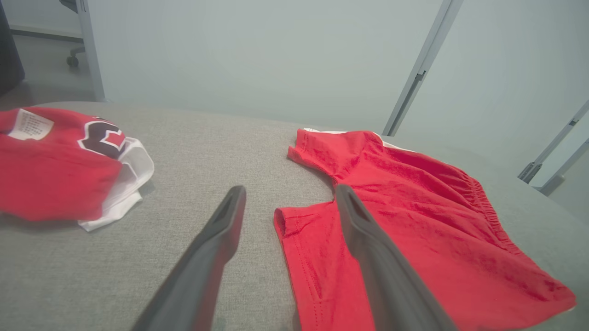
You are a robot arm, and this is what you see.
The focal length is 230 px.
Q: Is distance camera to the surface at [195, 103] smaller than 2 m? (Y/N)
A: Y
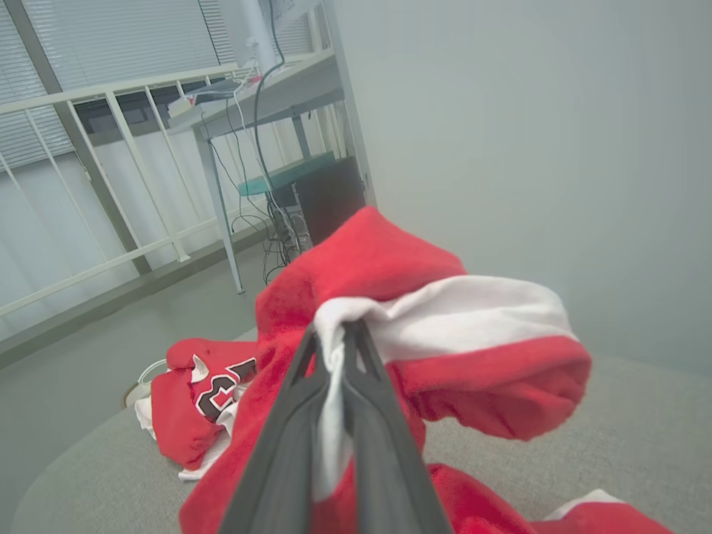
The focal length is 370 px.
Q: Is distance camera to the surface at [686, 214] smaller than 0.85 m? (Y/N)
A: Y
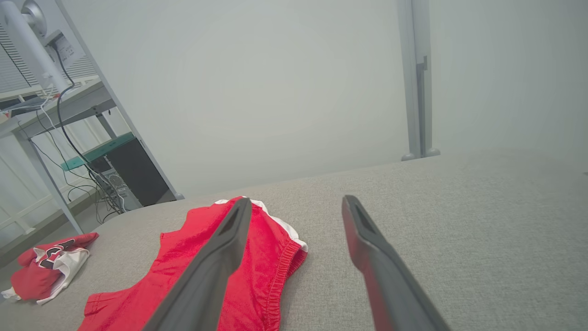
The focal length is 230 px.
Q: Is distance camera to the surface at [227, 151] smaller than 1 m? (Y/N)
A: Y
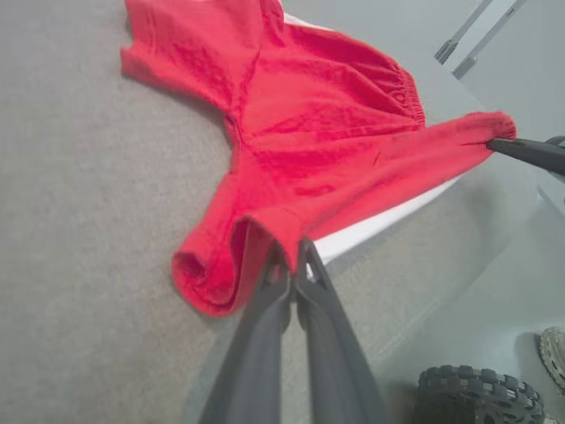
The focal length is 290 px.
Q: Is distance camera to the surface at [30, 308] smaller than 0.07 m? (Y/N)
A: N
